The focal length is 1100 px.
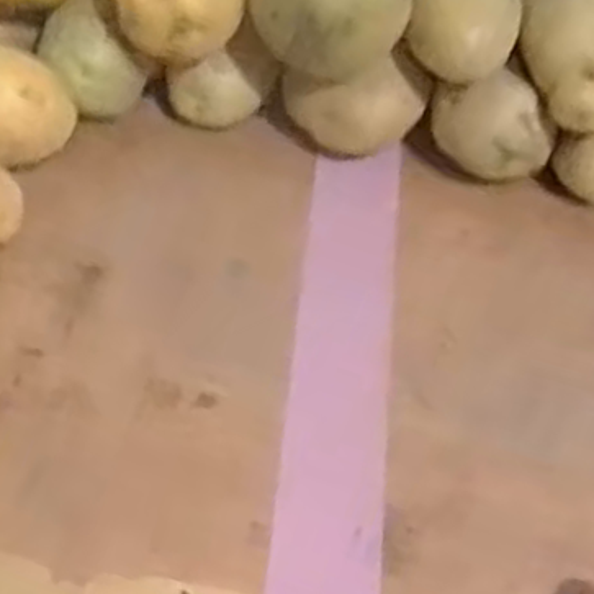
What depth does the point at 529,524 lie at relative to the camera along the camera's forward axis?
47.0 centimetres

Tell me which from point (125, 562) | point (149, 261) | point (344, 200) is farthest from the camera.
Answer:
point (344, 200)

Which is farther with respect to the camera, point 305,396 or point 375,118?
point 375,118

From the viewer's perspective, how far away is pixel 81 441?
1.529 feet

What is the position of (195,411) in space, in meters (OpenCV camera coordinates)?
(-0.045, 0.051, 0.486)

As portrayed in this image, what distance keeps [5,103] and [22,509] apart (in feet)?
0.674

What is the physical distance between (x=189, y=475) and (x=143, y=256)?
0.133 metres

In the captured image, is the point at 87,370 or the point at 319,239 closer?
the point at 87,370

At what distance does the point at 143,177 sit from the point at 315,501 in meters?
0.217

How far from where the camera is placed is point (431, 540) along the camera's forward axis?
0.458 m

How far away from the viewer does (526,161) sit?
0.590 m

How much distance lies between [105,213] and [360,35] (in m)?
0.153

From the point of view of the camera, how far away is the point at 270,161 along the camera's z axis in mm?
616

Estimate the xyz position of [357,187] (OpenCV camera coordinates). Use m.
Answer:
(0.032, -0.059, 0.608)

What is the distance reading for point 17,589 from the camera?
1.352ft

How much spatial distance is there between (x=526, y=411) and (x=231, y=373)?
13.7 centimetres

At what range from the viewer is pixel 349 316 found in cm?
54.0

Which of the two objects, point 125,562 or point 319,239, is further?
point 319,239

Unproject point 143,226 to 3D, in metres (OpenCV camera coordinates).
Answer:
(-0.079, -0.036, 0.562)

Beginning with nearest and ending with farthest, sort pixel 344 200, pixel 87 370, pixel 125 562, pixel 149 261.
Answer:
pixel 125 562
pixel 87 370
pixel 149 261
pixel 344 200

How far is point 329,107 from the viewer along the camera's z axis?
1.913 feet

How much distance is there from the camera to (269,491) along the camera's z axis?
462mm

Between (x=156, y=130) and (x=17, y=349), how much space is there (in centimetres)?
17.9
